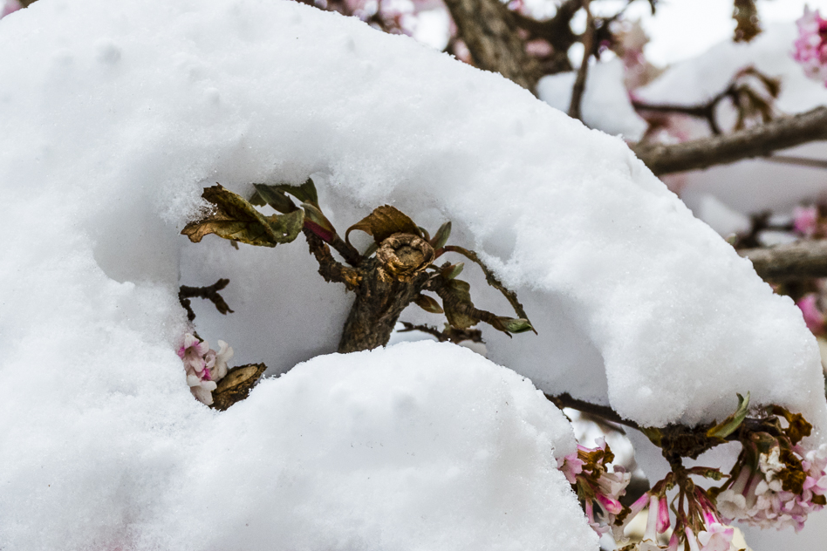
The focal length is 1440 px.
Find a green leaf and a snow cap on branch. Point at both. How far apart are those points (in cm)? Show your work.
Green leaf: pixel (242, 222), depth: about 43.4 cm
Snow cap on branch: pixel (328, 432), depth: about 41.2 cm
Offset across the image: about 7.0 cm
Depth offset = 43.4 - 41.2 = 2.2 cm
Straight-line distance = sqrt(offset across the image^2 + depth offset^2) = sqrt(7.0^2 + 2.2^2) = 7.3 cm
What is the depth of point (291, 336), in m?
0.492
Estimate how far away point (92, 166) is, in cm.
43.4
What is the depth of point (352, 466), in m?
0.410
